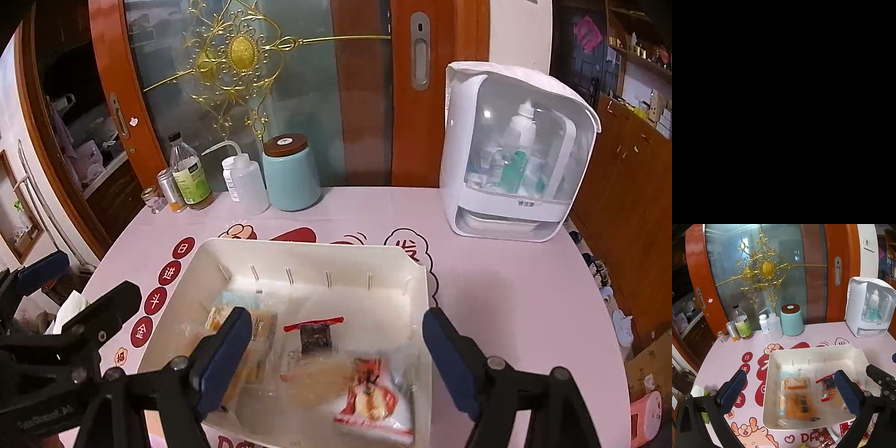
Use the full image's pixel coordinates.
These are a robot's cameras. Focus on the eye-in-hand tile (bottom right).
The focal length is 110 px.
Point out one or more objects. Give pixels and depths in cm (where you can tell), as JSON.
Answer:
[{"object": "orange bread bag", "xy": [798, 405]}, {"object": "green-white pack", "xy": [697, 394]}, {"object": "white cabinet-like appliance", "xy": [871, 306], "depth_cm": 35.1}, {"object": "teal jar", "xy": [792, 320], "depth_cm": 47.0}, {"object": "white tray", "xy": [815, 348], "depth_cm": 32.9}]

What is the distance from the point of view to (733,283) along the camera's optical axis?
466mm

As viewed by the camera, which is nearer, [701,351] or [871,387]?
[871,387]

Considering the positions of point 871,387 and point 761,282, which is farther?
point 761,282

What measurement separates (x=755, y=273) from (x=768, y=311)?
0.744ft

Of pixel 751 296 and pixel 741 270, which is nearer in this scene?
pixel 741 270

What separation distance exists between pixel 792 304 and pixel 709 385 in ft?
1.825

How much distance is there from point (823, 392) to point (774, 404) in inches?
5.96

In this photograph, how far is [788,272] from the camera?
44.7cm

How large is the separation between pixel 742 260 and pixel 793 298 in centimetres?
34.4

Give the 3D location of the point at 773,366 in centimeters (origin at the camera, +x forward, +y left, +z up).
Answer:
(33.2, 3.6, -9.8)

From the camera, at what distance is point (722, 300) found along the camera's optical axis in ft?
1.672

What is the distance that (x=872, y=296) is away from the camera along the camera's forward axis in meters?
0.331

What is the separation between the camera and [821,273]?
0.445 metres

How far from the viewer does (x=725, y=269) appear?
1.332 feet

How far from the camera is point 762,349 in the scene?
48.5 cm

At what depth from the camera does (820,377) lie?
0.332m

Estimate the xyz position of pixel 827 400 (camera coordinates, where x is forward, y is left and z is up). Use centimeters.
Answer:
(25.1, -12.8, -19.1)
